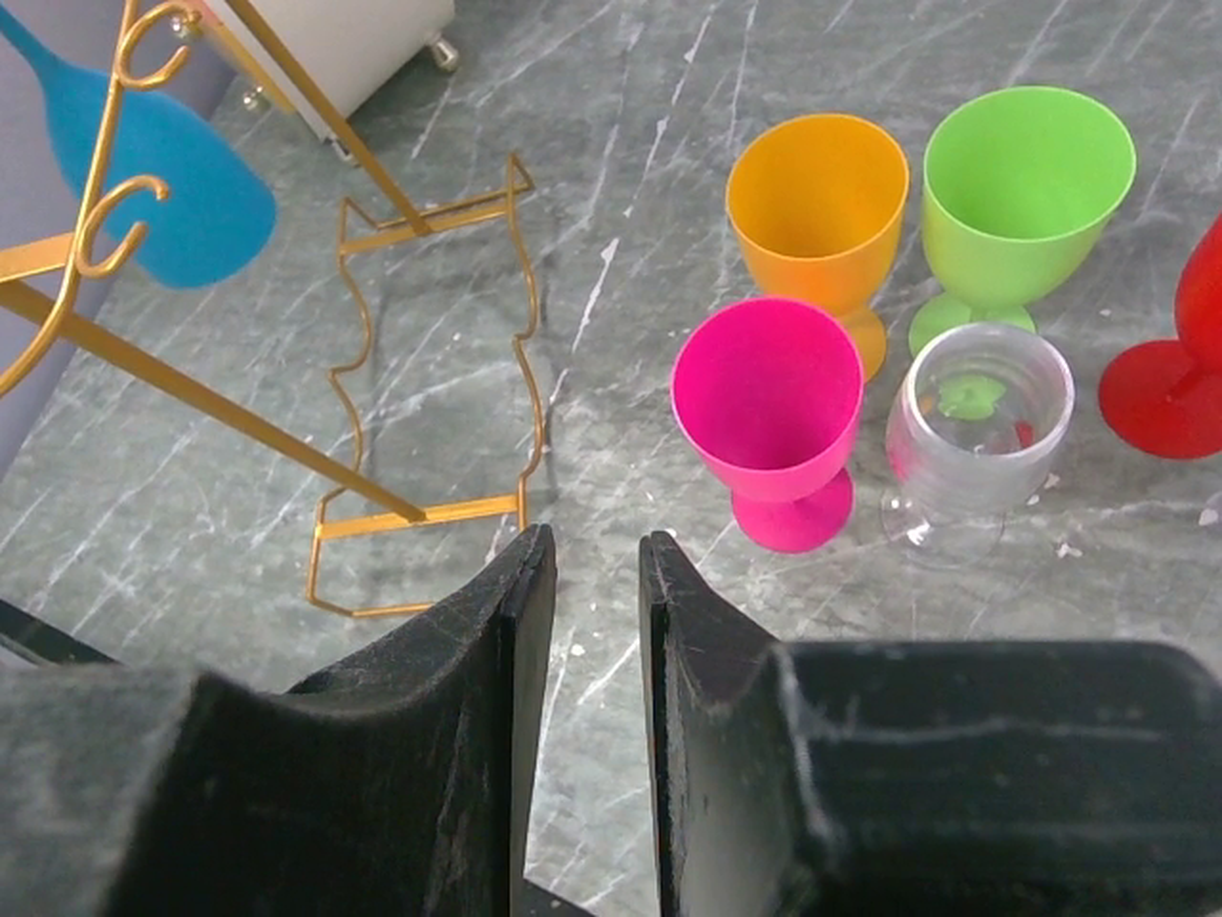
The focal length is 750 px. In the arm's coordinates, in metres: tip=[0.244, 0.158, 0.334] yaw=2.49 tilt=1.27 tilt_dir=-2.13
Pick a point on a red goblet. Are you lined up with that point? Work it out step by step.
Red goblet: at (1159, 390)
Spot straight below the gripper: (782, 676)
Gap right in the picture ~ 0.228 m
Gap up in the picture ~ 0.151 m
Picture right, in the arm's axes = (cos(yaw), sin(yaw)) = (cos(2.49), sin(2.49)) = (-0.795, 0.606)
Picture up, in the arm's axes = (-sin(yaw), cos(yaw)) = (-0.606, -0.795)
Move = gap right * picture right + gap up * picture up = 0.228 * (-0.795, 0.606) + 0.151 * (-0.606, -0.795) = (-0.273, 0.018) m
Goal = tip + move = (0.244, 0.158) + (-0.273, 0.018) = (-0.029, 0.176) m
Length of the move = sqrt((-0.273)**2 + 0.018**2) = 0.274 m
Lined up (within 0.02 m)? 0.274 >= 0.02, so no
